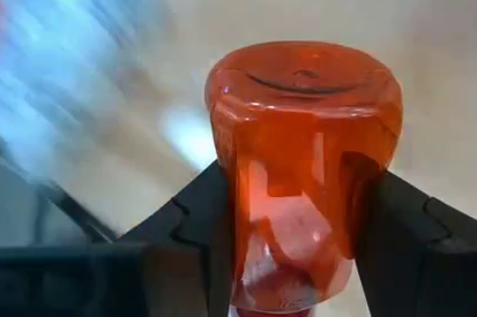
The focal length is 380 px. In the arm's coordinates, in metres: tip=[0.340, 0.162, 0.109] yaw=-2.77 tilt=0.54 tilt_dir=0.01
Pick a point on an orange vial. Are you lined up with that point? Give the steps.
Orange vial: pixel (302, 161)
Where the gripper would land: (385, 112)
Offset right in the picture ≈ 0.014 m, ignoring height (the point only appears left of the landing spot because of the viewpoint)
Offset up in the picture ≈ 0.015 m, ignoring height (the point only appears below the landing spot because of the viewpoint)
Picture right, in the arm's axes = (cos(yaw), sin(yaw)) = (cos(-2.77), sin(-2.77)) = (-0.932, -0.363)
Picture up, in the arm's axes = (-sin(yaw), cos(yaw)) = (0.363, -0.932)
Move = offset right * picture right + offset up * picture up = 0.014 * (-0.932, -0.363) + 0.015 * (0.363, -0.932) = (-0.008, -0.019) m
Target = tip + move = (0.340, 0.162) + (-0.008, -0.019) = (0.332, 0.143) m
Length of the move = sqrt((-0.008)^2 + (-0.019)^2) = 0.021 m
Lined up (within 0.02 m)? 0.021 >= 0.02, so no
